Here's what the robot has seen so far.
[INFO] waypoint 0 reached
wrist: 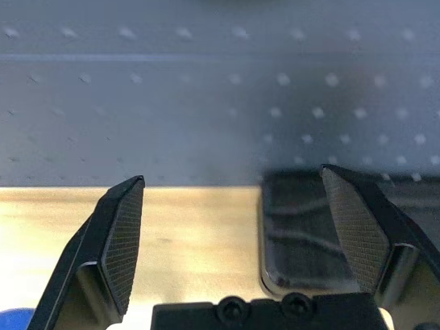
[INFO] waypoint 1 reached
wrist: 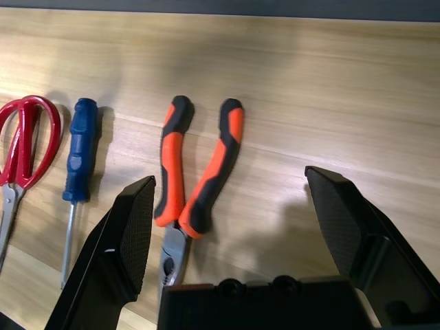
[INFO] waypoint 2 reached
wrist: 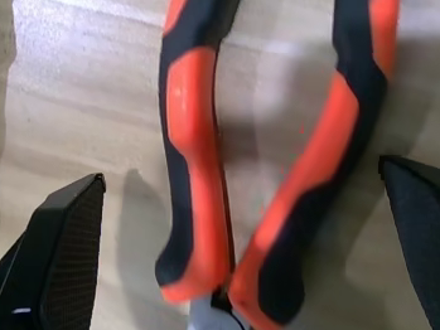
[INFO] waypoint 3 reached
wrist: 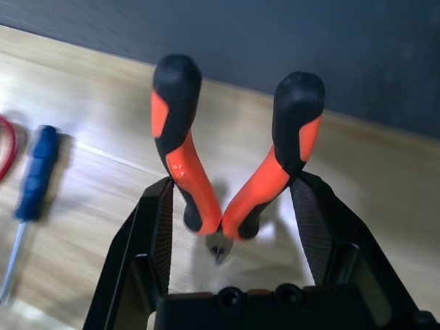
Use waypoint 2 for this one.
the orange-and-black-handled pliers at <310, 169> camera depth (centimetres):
11
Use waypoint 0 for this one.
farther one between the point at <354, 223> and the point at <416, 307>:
point at <354, 223>
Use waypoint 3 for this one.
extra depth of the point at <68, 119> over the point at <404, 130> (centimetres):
4
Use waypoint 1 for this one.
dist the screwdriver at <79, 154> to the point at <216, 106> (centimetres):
11
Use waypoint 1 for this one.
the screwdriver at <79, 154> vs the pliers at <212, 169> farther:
screwdriver
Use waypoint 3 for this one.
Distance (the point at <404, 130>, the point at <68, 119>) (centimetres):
28
